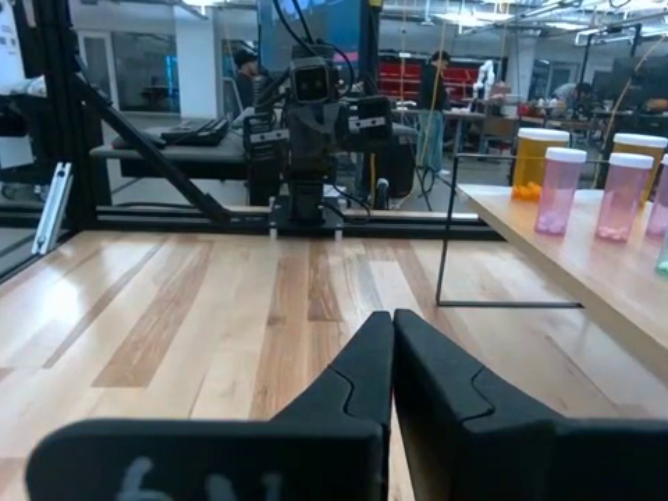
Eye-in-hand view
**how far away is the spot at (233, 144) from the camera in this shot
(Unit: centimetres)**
Roughly 123.3 centimetres

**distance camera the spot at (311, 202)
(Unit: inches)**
Roughly 29.5 inches

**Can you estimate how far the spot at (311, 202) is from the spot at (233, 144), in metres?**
Roughly 0.578 metres

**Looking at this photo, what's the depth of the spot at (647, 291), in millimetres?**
Roughly 240 millimetres

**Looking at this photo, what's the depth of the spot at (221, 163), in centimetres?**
Roughly 110.8 centimetres

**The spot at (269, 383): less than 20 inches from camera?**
Yes

